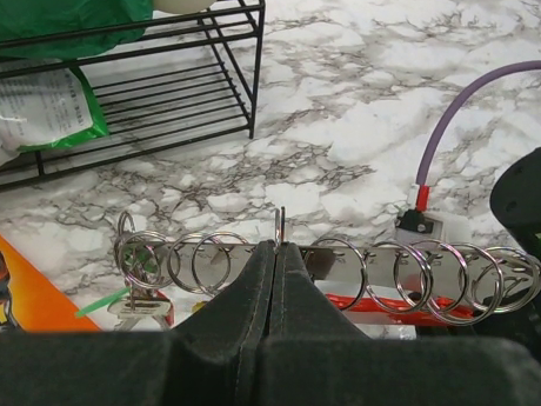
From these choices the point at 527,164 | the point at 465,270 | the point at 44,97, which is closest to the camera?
the point at 465,270

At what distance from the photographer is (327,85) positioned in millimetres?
567

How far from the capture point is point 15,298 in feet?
1.240

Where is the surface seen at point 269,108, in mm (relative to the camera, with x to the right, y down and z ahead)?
(0, -110, 537)

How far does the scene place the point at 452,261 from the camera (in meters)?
0.169

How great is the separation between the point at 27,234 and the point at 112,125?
143mm

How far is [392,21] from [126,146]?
412 millimetres

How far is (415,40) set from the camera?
24.81 inches

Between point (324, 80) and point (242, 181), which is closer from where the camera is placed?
point (242, 181)

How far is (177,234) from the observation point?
17.51 inches

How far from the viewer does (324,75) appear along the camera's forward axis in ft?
1.882

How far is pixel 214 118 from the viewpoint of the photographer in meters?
0.521

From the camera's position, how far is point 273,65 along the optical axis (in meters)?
0.574

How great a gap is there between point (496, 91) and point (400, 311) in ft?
1.739

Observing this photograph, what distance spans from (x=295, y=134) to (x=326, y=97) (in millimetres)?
74

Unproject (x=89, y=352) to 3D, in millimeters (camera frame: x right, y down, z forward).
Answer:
(-13, 11, 34)

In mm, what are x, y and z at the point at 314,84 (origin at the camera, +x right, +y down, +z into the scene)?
(55, -147, 565)

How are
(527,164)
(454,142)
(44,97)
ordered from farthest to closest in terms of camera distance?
(454,142) → (44,97) → (527,164)

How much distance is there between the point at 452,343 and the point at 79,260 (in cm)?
43.2

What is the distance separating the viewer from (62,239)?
0.431 metres

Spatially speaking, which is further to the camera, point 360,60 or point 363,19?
point 363,19

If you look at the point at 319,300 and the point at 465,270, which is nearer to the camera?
the point at 319,300

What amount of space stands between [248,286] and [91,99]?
0.366 m
